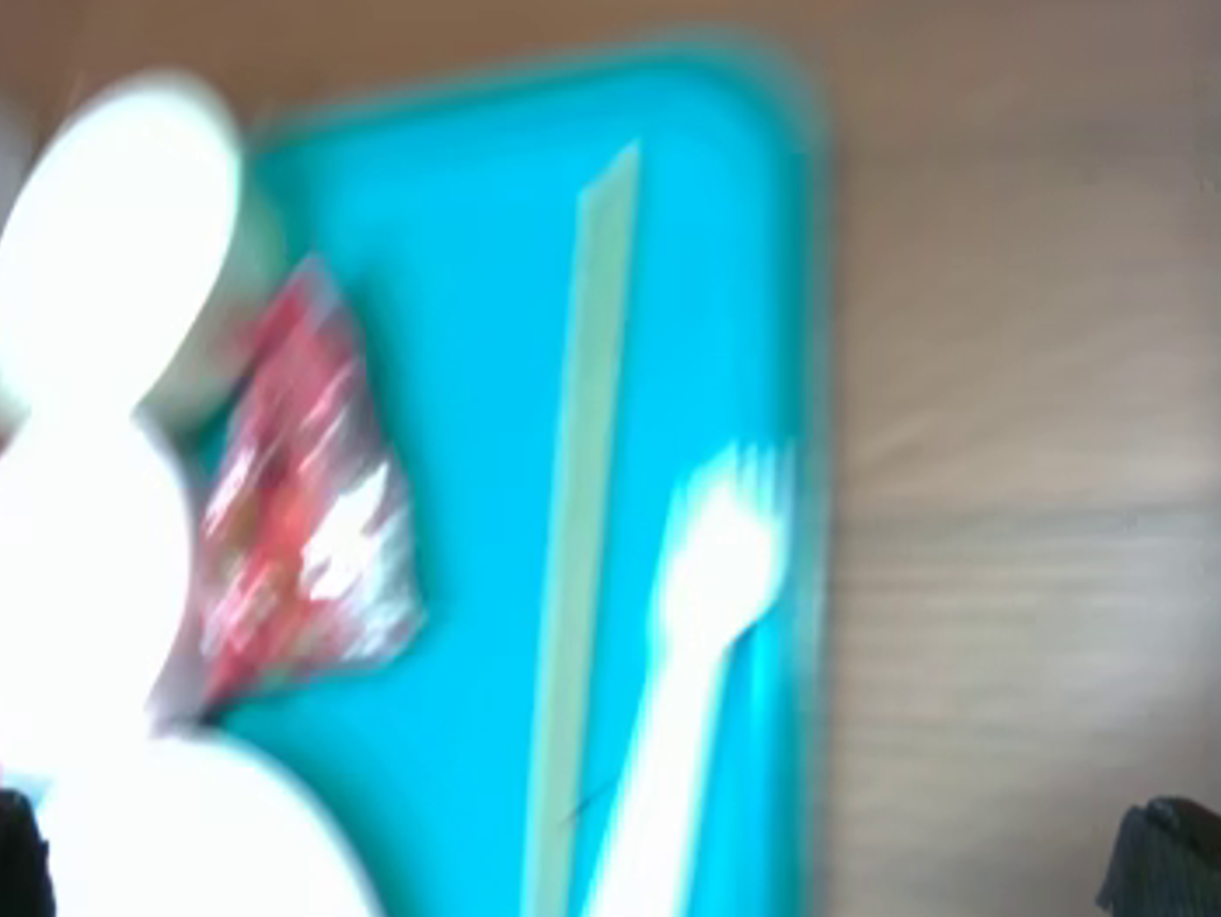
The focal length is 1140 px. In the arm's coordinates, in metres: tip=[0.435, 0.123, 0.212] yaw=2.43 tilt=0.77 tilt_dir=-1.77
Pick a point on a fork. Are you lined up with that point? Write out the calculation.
Fork: pixel (723, 549)
Spot straight below the gripper: (953, 756)
Gap right in the image ≈ -0.058 m
Gap up in the image ≈ 0.055 m
Image right, in the arm's axes = (cos(yaw), sin(yaw)) = (cos(2.43), sin(2.43)) = (-0.757, 0.653)
Image up, in the arm's axes = (-sin(yaw), cos(yaw)) = (-0.653, -0.757)
Move = gap right × image right + gap up × image up = -0.058 × (-0.757, 0.653) + 0.055 × (-0.653, -0.757) = (0.008, -0.080) m
Target = tip + move = (0.435, 0.123) + (0.008, -0.080) = (0.443, 0.043) m
Distance to move = √(0.008² + (-0.080)²) = 0.080 m
Lined up (within 0.02 m)? 0.080 ≥ 0.02, so no
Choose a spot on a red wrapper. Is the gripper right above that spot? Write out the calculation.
Red wrapper: pixel (305, 521)
Spot straight below the gripper: (953, 756)
Gap right in the image ≈ -0.193 m
Gap up in the image ≈ 0.068 m
Image right, in the arm's axes = (cos(yaw), sin(yaw)) = (cos(2.43), sin(2.43)) = (-0.757, 0.653)
Image up, in the arm's axes = (-sin(yaw), cos(yaw)) = (-0.653, -0.757)
Move = gap right × image right + gap up × image up = -0.193 × (-0.757, 0.653) + 0.068 × (-0.653, -0.757) = (0.102, -0.178) m
Target = tip + move = (0.435, 0.123) + (0.102, -0.178) = (0.537, -0.055) m
Distance to move = √(0.102² + (-0.178)²) = 0.205 m
Lined up (within 0.02 m)? 0.205 ≥ 0.02, so no
